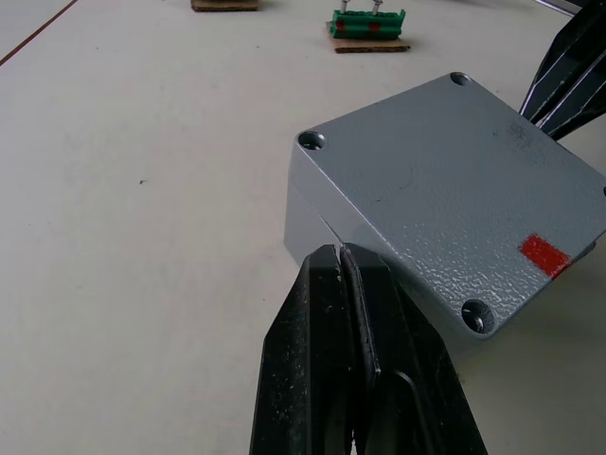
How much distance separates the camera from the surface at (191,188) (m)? 0.156 m
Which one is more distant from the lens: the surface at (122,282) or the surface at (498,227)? the surface at (122,282)
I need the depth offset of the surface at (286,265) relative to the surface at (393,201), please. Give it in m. 0.044 m
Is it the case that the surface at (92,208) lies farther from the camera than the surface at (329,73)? no
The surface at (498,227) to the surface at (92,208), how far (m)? 0.142 m
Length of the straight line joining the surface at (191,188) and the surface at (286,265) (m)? 0.053 m
